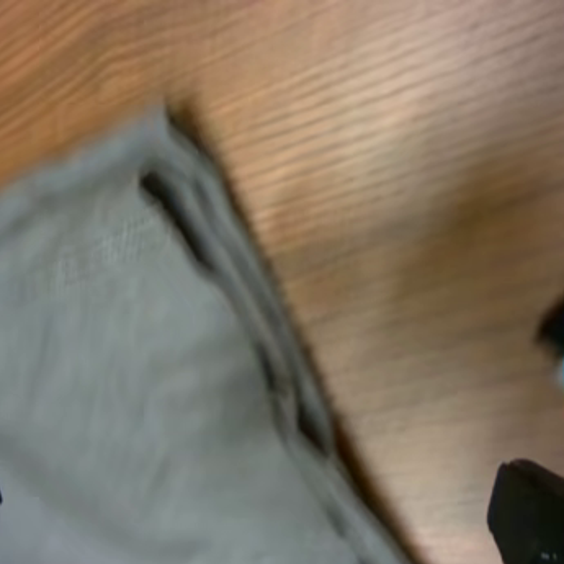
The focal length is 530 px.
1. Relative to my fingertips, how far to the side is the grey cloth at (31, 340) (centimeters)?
left 10 centimeters
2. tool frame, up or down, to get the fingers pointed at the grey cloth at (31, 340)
down
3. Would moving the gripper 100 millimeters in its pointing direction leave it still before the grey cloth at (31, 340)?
yep
